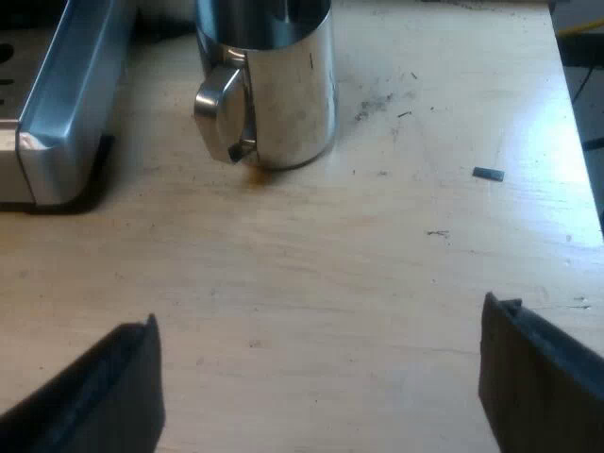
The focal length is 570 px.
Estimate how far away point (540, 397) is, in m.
0.09
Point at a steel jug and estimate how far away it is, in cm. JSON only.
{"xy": [283, 85], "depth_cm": 30.4}
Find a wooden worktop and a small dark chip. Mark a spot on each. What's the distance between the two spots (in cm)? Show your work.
Wooden worktop: pixel (377, 255), depth ≈ 31.2 cm
Small dark chip: pixel (488, 174), depth ≈ 34.2 cm
Offset in the image plane ≈ 8.3 cm
Depth offset = 34.2 − 31.2 = 3.0 cm
Total distance = √(offset in the image plane² + depth offset²) = √(8.3² + 3.0²) = 8.8 cm
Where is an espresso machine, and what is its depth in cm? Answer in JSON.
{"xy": [66, 104], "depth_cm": 31.5}
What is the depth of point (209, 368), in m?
0.28
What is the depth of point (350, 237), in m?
0.32
